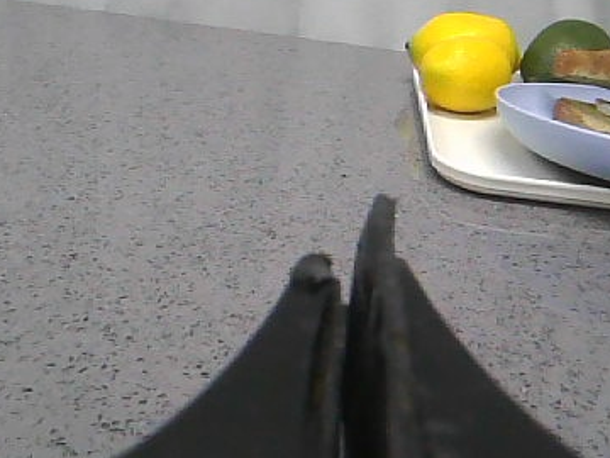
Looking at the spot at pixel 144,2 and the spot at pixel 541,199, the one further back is the spot at pixel 144,2.
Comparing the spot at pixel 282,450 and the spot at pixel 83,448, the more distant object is the spot at pixel 83,448.
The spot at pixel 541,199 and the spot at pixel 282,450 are 40.9 cm apart.
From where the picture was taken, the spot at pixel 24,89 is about 54.6 cm away.
